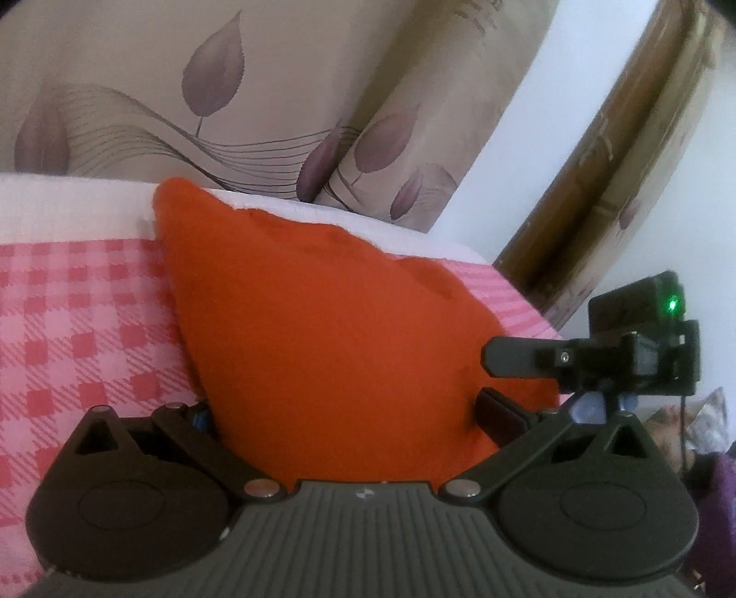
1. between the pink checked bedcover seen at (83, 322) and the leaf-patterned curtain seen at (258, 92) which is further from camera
The leaf-patterned curtain.
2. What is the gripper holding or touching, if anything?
An orange cloth
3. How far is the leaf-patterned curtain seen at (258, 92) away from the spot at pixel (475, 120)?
My estimate is 11.3 in.
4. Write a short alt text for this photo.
A black gripper with a bunched orange cloth at its jaws, in front of a pink checked surface and a leaf-patterned curtain.
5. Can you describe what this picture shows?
A close view from a gripper shows its black jaws around a piece of orange fabric, with pink checked fabric, a curtain with purple leaves and a black device with a green light beyond.
